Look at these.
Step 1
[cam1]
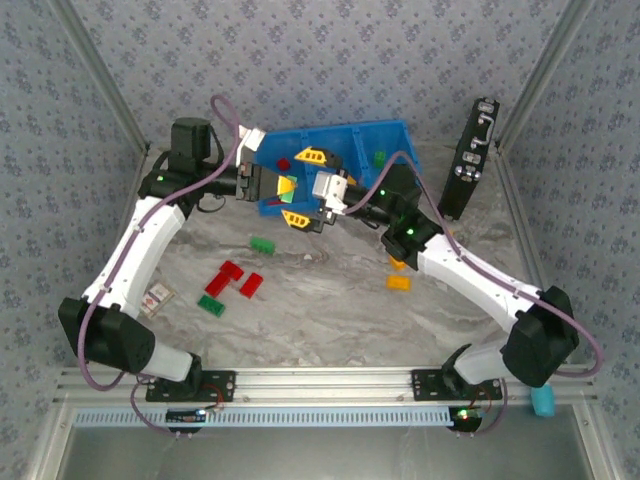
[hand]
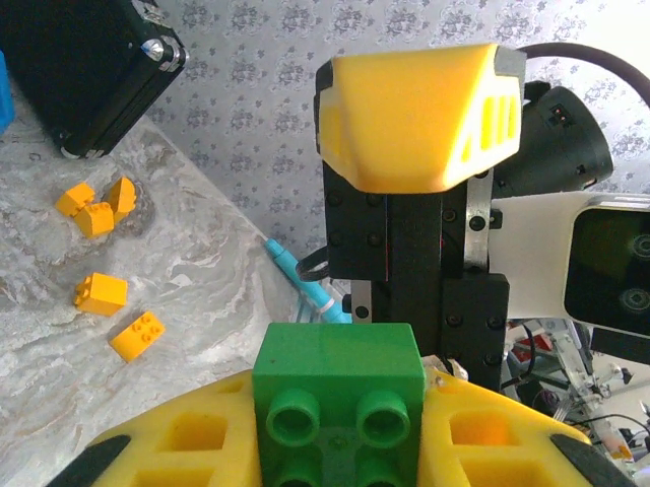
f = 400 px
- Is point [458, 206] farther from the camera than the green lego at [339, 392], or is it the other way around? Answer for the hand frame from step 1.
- Point [458, 206]
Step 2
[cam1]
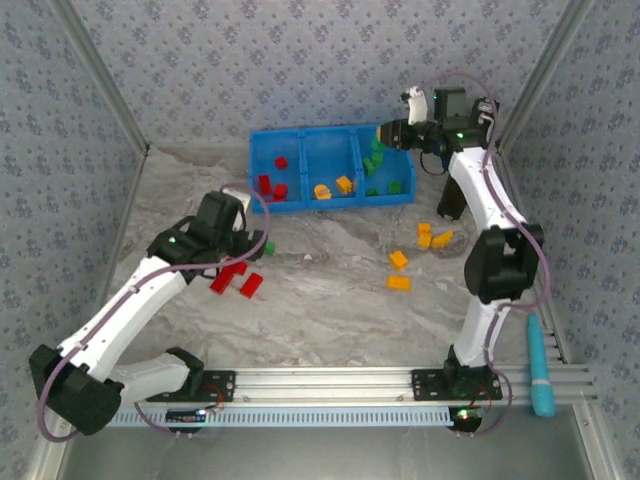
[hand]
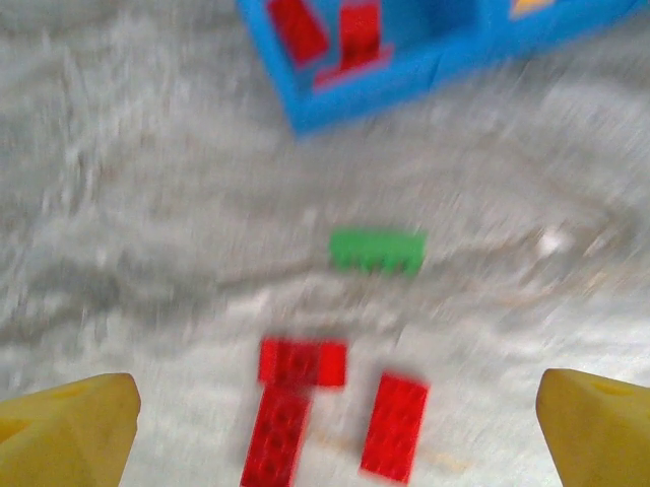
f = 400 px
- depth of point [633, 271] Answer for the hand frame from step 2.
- Approximately 0.272 meters
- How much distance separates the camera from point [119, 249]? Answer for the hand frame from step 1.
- Approximately 0.512 meters
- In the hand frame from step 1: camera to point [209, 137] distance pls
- Approximately 0.781 meters
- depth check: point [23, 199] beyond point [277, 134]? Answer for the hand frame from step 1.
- Nope
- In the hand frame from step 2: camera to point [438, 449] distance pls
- Approximately 0.262 meters
